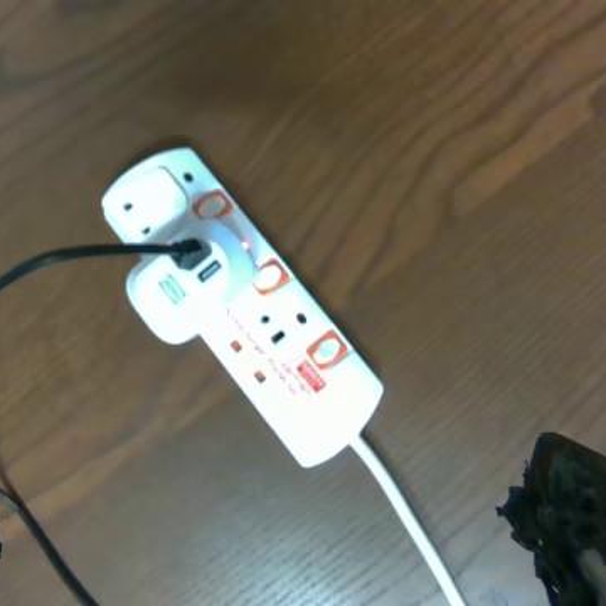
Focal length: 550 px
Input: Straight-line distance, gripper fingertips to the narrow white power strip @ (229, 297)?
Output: 20.7 centimetres
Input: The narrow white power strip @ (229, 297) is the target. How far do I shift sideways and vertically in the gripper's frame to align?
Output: 0.4 centimetres to the left, then 5.1 centimetres down
